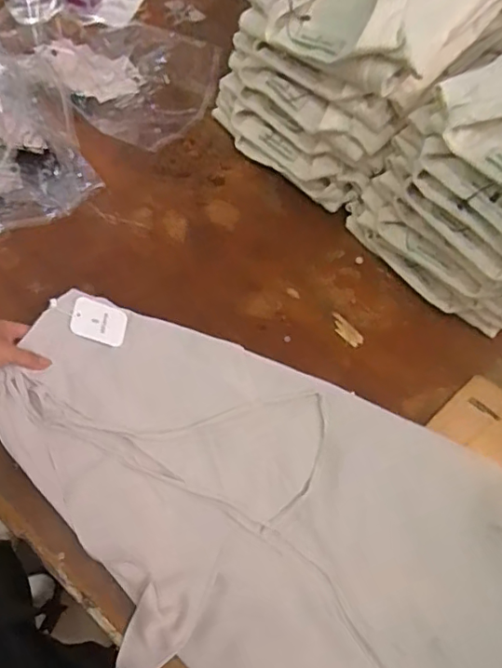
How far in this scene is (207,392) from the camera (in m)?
0.658

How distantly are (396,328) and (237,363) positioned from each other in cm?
22.4

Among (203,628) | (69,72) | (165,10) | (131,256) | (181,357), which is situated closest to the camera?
(203,628)

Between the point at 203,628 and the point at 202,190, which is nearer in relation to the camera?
the point at 203,628

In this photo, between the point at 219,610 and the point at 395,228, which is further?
the point at 395,228

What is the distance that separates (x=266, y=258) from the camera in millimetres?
772

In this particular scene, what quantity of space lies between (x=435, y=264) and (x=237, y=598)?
471mm

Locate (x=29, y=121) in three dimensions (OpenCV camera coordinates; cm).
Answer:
(-32.1, -29.2, 81.1)

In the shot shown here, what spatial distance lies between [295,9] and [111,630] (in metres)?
0.745

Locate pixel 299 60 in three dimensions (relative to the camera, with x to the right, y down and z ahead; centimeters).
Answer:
(5.3, -31.0, 71.6)

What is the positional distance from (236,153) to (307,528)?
0.554m

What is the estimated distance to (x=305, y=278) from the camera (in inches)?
29.85

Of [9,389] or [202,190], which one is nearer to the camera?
[9,389]

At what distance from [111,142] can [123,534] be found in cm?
55.2

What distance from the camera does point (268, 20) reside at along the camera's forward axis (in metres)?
0.721

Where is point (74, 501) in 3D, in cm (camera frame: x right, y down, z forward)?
(-21.2, 20.0, 58.2)

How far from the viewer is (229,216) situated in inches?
31.75

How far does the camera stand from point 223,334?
707 mm

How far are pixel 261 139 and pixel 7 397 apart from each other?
1.639ft

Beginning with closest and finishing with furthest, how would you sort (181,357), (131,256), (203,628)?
1. (203,628)
2. (181,357)
3. (131,256)

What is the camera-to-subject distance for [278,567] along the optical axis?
55.9cm

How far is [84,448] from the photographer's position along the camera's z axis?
615mm

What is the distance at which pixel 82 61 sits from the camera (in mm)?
849
